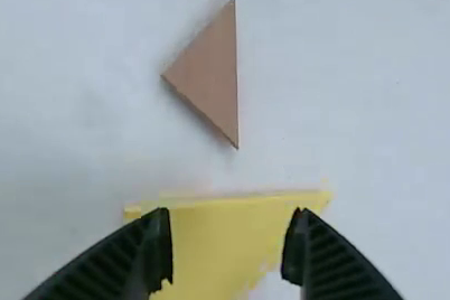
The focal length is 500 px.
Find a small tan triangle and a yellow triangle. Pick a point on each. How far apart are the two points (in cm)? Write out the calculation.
Small tan triangle: at (212, 78), depth ≈ 16.2 cm
Yellow triangle: at (212, 264), depth ≈ 16.7 cm
Offset across the image ≈ 6.1 cm
Depth offset = 16.7 - 16.2 = 0.5 cm
Total distance = sqrt(offset across the image^2 + depth offset^2) = sqrt(6.1^2 + 0.5^2) = 6.1 cm
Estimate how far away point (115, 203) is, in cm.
17.1
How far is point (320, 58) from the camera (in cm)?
16.8
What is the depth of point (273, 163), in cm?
17.0
